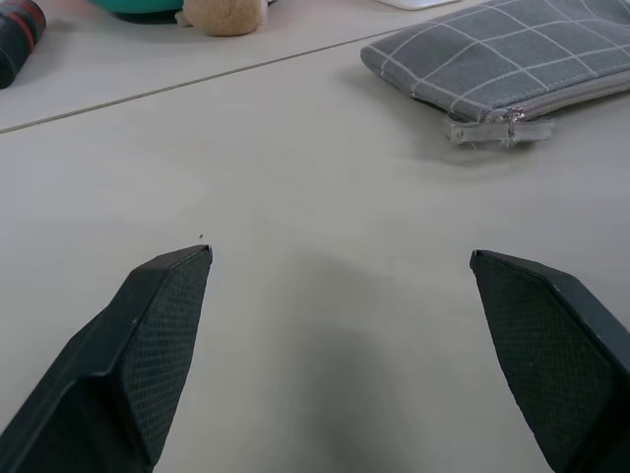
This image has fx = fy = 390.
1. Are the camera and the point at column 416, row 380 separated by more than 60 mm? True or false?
true
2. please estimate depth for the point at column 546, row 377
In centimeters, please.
7.0 cm
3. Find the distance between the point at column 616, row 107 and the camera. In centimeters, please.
22.1 cm
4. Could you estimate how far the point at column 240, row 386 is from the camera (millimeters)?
106 mm
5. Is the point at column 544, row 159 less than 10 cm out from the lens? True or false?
false
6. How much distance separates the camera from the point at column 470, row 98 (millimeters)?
199 mm
